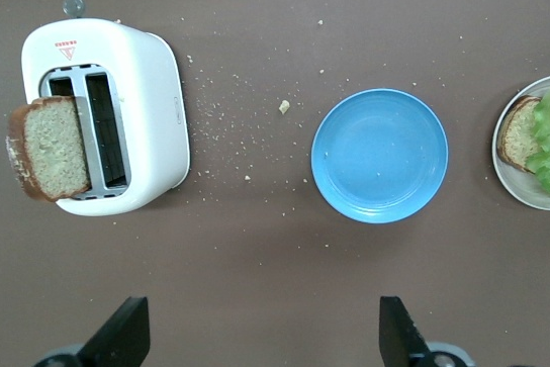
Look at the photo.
The toaster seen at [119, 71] lies to the gripper's left.
Relative to the jaws and in their own frame, the blue plate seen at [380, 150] is 14.3 cm to the right, 3.6 cm up and 42.0 cm forward.
The fingertips would draw even with the toaster after a forward move of 26.8 cm.
